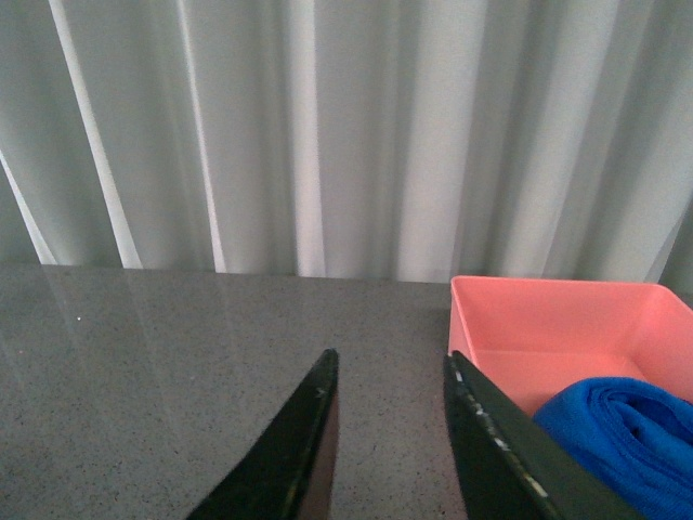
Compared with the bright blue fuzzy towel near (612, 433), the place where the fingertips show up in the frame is higher.
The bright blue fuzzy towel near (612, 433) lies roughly 33.3 centimeters from the fingertips.
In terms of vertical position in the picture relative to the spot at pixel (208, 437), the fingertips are further up.
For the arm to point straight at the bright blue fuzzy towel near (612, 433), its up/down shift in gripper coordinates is 21.6 centimeters down.
